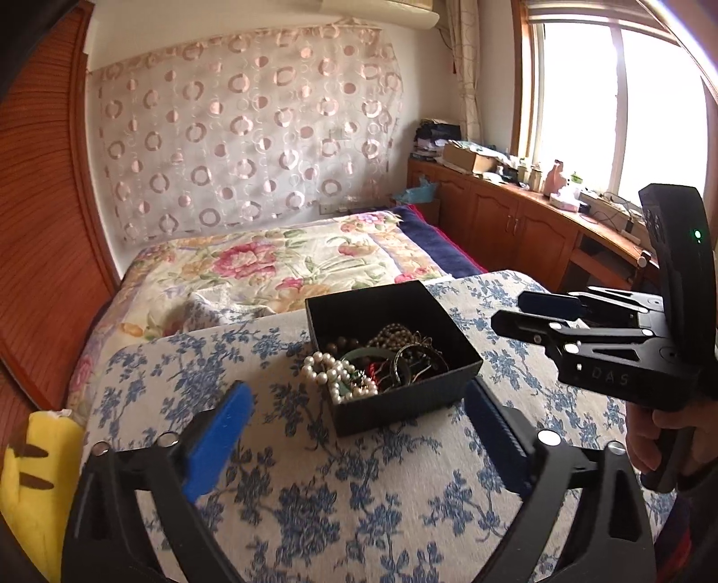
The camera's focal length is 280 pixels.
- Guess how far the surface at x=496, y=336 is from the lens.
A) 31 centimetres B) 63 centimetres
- A
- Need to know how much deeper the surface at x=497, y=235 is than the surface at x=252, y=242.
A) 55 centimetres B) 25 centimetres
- B
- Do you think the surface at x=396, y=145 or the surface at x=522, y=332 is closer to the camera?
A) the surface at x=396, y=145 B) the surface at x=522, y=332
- B
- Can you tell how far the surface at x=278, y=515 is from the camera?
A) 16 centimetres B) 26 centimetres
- A
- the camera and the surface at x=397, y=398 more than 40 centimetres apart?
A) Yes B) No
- B
